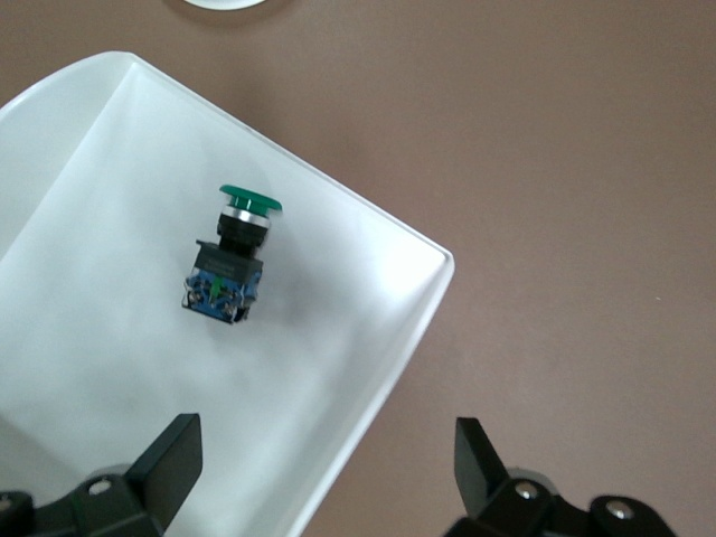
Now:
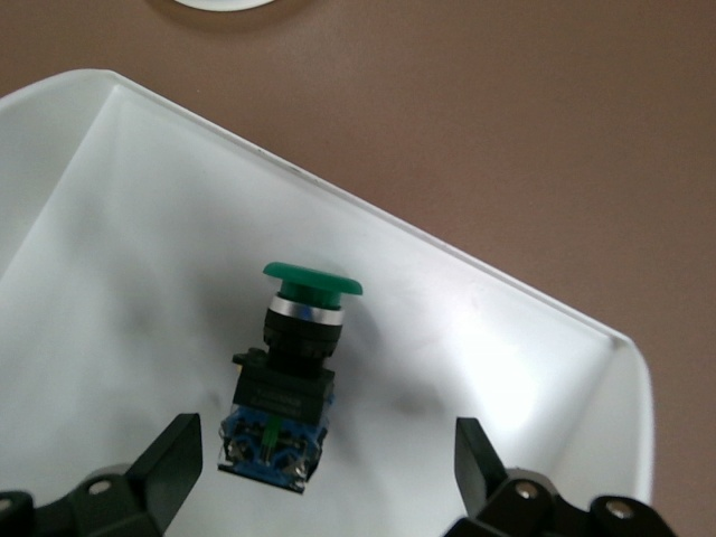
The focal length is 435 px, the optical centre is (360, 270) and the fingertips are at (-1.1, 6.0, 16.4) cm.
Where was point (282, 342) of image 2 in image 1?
[227, 232]
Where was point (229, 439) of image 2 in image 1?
[190, 290]
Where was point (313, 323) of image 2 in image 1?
[248, 223]
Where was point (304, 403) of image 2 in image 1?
[236, 269]
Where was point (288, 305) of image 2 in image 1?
[233, 210]
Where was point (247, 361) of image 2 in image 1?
[205, 243]
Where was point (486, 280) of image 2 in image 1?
[366, 211]
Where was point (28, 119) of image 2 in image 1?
[71, 86]
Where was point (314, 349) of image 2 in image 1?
[247, 239]
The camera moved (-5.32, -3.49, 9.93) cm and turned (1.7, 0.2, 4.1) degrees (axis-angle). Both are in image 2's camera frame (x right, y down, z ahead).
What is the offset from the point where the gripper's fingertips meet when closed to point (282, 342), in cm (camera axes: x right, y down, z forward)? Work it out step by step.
Match in image 1: (227, 232)
Lens distortion: small
Without the rotation = (227, 232) rotated by (-1.7, -0.2, -4.1) degrees = (224, 255)
Disparity in y = 255 − 342 = -87 px
Pixels from centre = 255 − 270 = -15 px
Depth = (focal length × move down − pixels from centre × move ahead) ÷ disparity = (435 × (-3.49) − (-15) × 9.93) ÷ (-87) = (-1518.15 − (-148.95)) ÷ (-87) = -1369.2 ÷ (-87) = 15.7 cm
Right of the camera = (x − centre x) × depth ÷ focal length = (282 − 360) × 15.7 ÷ 435 = -2.8 cm
Down from the camera = (y − centre y) × depth ÷ focal length = (342 − 270) × 15.7 ÷ 435 = 2.6 cm
Offset = (right, down, depth) − fingertips = (-2.8, 2.6, 15.7) − (-1.1, 6.0, 16.4) = (-1.7, -3.4, -0.7) cm
Between the fingers? no
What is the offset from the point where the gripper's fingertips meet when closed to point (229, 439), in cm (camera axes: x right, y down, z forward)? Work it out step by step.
Match in image 1: (190, 290)
Lens distortion: small
Without the rotation = (190, 290) rotated by (-1.7, -0.2, -4.1) degrees = (190, 315)
Disparity in y = 315 − 439 = -124 px
Pixels from centre = 315 − 270 = 45 px
Depth = (focal length × move down − pixels from centre × move ahead) ÷ disparity = (435 × (-3.49) − 45 × 9.93) ÷ (-124) = (-1518.15 − 446.85) ÷ (-124) = -1965 ÷ (-124) = 15.8 cm
Right of the camera = (x − centre x) × depth ÷ focal length = (229 − 360) × 15.8 ÷ 435 = -4.8 cm
Down from the camera = (y − centre y) × depth ÷ focal length = (439 − 270) × 15.8 ÷ 435 = 6.1 cm
Offset = (right, down, depth) − fingertips = (-4.8, 6.1, 15.8) − (-1.1, 6.0, 16.4) = (-3.7, 0.1, -0.6) cm
Between the fingers? maybe
